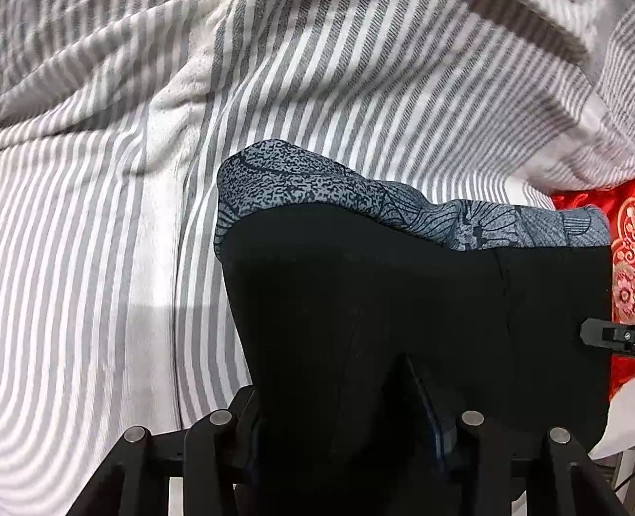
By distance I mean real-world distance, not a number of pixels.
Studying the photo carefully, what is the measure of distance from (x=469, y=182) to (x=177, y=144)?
33.5cm

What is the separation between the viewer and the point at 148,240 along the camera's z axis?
217 millimetres

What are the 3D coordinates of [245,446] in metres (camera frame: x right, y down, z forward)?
(-0.020, 0.049, 0.067)

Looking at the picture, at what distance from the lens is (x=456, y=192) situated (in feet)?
1.092

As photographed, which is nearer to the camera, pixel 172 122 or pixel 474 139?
pixel 172 122

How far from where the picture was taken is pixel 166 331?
200 mm

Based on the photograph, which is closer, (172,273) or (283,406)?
(283,406)

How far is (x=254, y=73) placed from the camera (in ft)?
0.673

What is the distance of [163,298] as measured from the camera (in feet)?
0.682

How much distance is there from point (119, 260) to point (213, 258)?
80mm

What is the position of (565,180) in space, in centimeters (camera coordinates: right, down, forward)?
(42.4, -14.7, 38.1)

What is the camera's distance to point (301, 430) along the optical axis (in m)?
0.086

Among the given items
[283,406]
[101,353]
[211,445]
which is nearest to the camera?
[211,445]

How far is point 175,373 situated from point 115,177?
17.3cm

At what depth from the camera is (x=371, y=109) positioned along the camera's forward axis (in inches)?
9.84

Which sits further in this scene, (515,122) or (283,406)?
(515,122)

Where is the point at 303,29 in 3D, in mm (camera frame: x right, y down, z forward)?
(-16, -175, 181)

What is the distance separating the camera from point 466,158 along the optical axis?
1.062 ft

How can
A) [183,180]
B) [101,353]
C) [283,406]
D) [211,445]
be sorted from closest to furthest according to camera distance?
[211,445], [283,406], [101,353], [183,180]

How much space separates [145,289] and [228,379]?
3.70 inches

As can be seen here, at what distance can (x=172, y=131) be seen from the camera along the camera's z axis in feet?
0.738

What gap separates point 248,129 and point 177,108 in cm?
6.9

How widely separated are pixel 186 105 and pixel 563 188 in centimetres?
58.1
